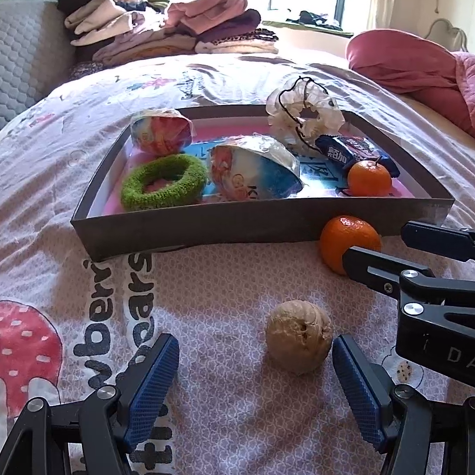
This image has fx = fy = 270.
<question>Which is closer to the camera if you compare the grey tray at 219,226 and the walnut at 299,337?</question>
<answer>It looks like the walnut is nearer.</answer>
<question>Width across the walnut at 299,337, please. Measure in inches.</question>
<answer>Close to 1.3 inches.</answer>
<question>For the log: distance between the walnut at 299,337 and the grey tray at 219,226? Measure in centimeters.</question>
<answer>8.7 centimeters</answer>
